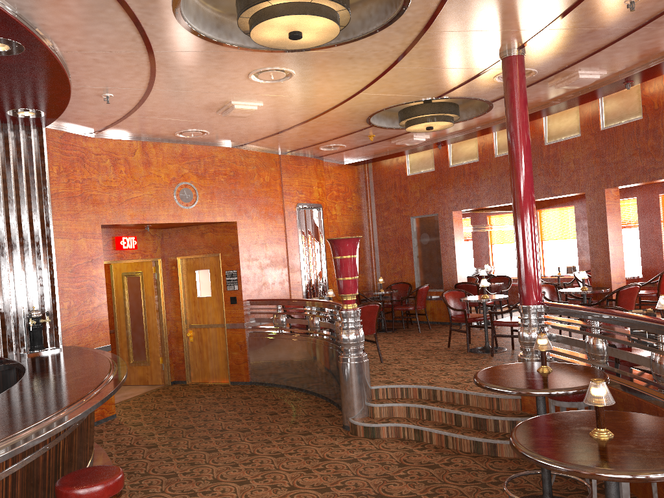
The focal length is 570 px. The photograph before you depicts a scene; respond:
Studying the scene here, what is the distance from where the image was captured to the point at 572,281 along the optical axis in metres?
10.6

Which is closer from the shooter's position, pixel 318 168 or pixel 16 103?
pixel 16 103

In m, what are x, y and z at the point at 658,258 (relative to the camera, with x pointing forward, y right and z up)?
(10.03, 5.69, -0.02)

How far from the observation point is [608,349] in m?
4.41

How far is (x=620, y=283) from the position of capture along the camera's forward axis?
7823mm

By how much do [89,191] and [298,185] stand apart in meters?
3.56

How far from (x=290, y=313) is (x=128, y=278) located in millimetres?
2927

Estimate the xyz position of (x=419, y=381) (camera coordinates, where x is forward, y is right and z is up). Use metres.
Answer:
(6.27, 0.95, -1.36)

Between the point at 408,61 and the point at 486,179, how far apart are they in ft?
15.5

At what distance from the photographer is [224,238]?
866 centimetres

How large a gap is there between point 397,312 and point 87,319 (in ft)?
20.2

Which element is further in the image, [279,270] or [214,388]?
[279,270]

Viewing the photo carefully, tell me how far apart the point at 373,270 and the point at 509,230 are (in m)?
2.88

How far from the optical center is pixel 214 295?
886cm

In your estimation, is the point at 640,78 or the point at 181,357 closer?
the point at 640,78

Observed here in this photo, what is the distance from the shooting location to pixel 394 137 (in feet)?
29.4

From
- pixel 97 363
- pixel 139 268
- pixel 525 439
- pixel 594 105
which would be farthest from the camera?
pixel 139 268

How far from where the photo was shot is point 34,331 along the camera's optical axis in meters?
6.15

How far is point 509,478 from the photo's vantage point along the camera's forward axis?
400cm

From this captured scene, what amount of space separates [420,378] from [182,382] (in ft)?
14.1

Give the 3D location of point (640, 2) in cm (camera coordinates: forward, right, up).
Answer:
(442, 237, 195)

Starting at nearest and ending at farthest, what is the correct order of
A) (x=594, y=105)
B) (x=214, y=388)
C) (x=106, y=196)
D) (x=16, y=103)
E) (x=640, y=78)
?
1. (x=16, y=103)
2. (x=640, y=78)
3. (x=106, y=196)
4. (x=594, y=105)
5. (x=214, y=388)

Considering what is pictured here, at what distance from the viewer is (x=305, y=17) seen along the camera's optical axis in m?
3.81
